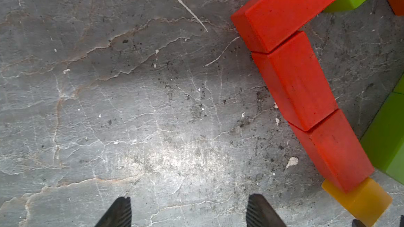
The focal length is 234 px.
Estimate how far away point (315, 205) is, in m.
0.209
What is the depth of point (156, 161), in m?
0.180
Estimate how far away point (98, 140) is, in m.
0.170
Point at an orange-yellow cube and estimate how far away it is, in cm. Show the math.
Location: (361, 200)
Endpoints: (344, 208), (371, 178)
Apparent size = √((371 − 344)² + (208 − 178)²) = 40 px
Real size ≈ 2.9 cm
Distance from the camera = focal length × real size / apparent size = 234 × 2.9 / 40 = 17.0 cm
